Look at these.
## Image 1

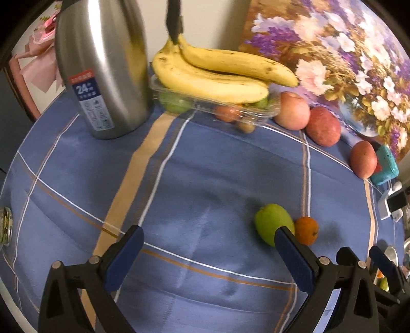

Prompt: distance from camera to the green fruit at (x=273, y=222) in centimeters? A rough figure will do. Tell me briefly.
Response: Around 14 cm.

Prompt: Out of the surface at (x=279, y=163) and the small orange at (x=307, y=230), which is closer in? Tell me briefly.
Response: Closer: the small orange at (x=307, y=230)

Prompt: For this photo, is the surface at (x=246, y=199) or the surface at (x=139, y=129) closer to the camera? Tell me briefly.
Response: The surface at (x=246, y=199) is closer to the camera.

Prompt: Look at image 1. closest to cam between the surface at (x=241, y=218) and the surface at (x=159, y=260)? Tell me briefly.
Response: Looks like the surface at (x=159, y=260).

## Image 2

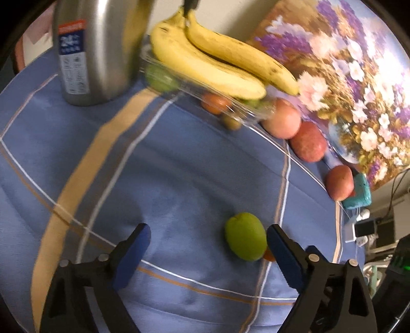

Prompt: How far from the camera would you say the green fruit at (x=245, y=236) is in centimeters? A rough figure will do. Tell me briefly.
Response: Roughly 13 cm from the viewpoint.

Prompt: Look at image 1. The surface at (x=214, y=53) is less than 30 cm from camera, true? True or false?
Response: true

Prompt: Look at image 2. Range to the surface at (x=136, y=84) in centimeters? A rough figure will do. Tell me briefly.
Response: Somewhere near 18 cm.

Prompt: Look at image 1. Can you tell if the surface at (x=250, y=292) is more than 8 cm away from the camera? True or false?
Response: true

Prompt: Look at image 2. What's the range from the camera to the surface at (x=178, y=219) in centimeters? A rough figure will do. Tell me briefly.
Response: Estimated at 14 cm.

